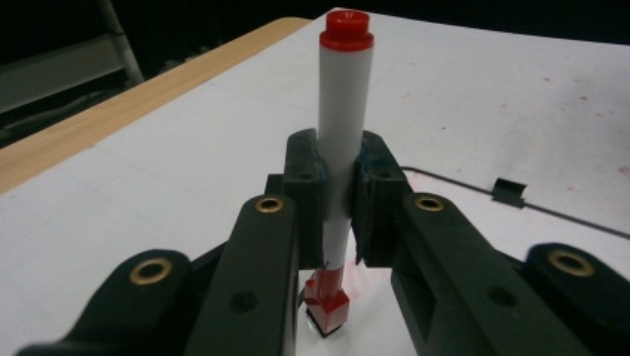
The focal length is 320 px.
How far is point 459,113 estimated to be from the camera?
0.27 m

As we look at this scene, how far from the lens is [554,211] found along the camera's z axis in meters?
0.18

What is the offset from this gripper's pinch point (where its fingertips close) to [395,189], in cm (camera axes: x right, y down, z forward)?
(1.6, 0.7, -2.5)

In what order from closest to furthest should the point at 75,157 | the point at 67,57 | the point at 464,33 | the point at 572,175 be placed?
1. the point at 572,175
2. the point at 75,157
3. the point at 464,33
4. the point at 67,57

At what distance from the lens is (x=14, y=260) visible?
16.7cm

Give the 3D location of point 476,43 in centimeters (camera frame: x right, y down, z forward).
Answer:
(19.0, -15.9, 37.9)

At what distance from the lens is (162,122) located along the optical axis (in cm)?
26.4

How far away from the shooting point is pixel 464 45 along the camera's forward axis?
1.230ft

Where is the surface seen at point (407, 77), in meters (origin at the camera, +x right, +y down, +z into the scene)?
(0.091, -0.099, 0.317)

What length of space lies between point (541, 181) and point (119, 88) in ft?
5.61

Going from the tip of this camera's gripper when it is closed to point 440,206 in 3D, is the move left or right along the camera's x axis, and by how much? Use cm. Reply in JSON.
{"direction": "right", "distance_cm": 2.5}

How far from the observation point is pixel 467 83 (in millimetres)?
305

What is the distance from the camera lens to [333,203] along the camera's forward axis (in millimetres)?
98

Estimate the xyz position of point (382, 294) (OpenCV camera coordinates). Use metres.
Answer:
(0.030, 0.052, 0.145)

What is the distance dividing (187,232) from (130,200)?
50 mm

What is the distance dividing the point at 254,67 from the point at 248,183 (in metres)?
0.18

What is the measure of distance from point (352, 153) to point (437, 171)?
14.0 centimetres

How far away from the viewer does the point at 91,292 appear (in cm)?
15.3

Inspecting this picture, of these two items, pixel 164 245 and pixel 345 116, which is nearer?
pixel 345 116

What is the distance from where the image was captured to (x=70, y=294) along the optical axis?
152 mm

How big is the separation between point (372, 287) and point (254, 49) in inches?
14.17

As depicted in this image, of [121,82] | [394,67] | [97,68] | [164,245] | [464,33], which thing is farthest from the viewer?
[121,82]

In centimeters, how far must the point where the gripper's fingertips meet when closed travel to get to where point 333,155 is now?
1.7

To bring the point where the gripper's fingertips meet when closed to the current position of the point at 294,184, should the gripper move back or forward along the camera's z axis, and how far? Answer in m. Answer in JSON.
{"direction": "back", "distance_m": 0.027}

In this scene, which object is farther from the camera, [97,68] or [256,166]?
[97,68]

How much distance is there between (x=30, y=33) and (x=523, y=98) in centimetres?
157.0

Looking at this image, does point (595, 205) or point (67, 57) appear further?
point (67, 57)
